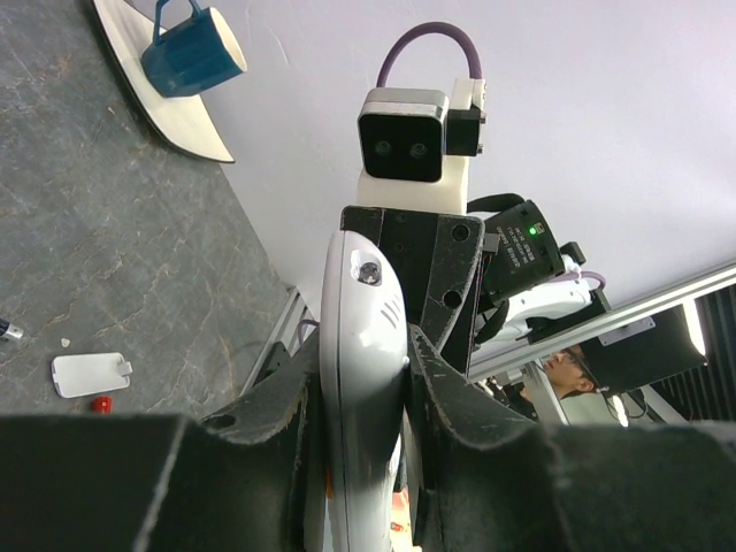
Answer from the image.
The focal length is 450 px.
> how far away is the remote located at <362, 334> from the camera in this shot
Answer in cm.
9.3
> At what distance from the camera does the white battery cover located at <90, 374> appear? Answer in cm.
30.8
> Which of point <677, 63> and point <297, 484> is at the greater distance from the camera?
point <677, 63>
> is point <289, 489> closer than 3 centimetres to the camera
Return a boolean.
false
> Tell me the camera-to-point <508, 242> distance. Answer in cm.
28.8
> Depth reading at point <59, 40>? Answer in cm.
43.4
